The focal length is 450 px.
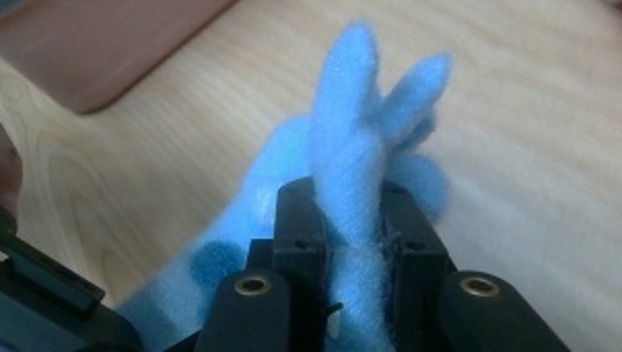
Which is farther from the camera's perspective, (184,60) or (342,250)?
(184,60)

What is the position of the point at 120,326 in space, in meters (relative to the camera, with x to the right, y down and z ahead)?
(-0.037, 0.030, 0.085)

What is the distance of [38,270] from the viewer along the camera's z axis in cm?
9.2

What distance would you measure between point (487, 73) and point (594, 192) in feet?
0.226

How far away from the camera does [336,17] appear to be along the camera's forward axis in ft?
0.819

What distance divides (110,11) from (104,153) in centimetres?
7.5

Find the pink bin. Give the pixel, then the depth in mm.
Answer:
[118, 21], 242 mm

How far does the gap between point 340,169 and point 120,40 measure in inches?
8.16

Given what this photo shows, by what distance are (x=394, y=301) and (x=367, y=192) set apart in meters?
0.022

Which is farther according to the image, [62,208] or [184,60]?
[184,60]

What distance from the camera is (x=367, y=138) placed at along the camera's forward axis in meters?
0.093

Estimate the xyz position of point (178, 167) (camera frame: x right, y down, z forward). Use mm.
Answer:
(-66, -4, 221)

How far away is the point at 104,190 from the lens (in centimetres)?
22.8

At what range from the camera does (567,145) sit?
168 millimetres

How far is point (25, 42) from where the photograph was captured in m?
0.220

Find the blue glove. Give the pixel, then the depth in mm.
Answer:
[361,157], 91 mm

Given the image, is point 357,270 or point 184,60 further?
point 184,60

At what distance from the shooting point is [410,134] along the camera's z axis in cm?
11.8

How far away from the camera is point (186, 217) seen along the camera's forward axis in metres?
0.202
